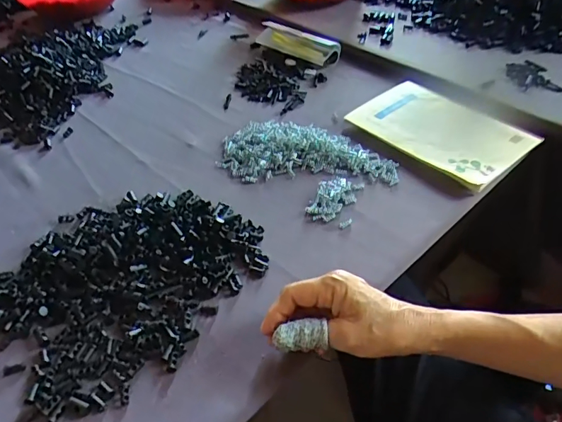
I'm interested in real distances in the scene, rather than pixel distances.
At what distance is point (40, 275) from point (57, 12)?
750 mm

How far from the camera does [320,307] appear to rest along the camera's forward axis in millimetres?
357

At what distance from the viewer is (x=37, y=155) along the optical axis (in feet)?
2.058

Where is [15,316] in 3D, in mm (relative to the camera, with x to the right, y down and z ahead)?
(-248, 98, 420)

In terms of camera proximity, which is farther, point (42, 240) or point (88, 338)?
point (42, 240)

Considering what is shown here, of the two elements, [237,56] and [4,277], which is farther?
[237,56]

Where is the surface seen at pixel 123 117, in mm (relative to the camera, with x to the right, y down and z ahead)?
(-238, -141, 680)

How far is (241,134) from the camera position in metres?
0.611

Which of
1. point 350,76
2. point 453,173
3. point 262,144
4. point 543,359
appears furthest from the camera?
point 350,76

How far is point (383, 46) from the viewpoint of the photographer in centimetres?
75.4

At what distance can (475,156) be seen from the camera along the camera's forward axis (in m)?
0.542

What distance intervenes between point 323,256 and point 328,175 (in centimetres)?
12.3

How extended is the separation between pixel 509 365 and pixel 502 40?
0.601 m

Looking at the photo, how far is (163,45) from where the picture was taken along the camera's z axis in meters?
0.840

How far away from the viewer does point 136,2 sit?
103.8 centimetres

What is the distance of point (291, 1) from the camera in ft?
3.067

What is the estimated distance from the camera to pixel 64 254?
45.4 centimetres

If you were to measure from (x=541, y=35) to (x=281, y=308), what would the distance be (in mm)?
683

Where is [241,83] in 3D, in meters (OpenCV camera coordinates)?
(-0.064, -0.208, 0.729)

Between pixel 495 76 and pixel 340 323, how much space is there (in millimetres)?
512

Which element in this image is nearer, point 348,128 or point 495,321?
point 495,321

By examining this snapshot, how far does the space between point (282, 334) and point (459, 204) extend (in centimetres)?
27.4

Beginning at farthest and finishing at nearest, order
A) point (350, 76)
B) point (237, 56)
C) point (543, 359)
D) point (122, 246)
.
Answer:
point (237, 56) → point (350, 76) → point (122, 246) → point (543, 359)
